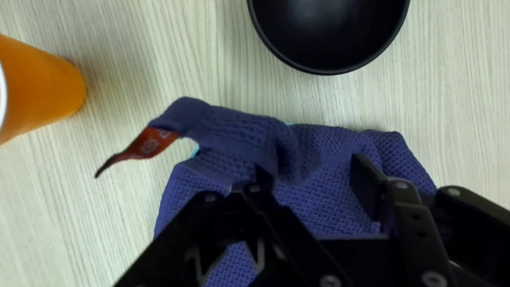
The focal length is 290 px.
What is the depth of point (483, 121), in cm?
30.2
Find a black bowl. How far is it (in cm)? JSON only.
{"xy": [326, 35], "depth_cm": 26.8}
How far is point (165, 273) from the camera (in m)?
0.080
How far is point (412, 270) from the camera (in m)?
0.071
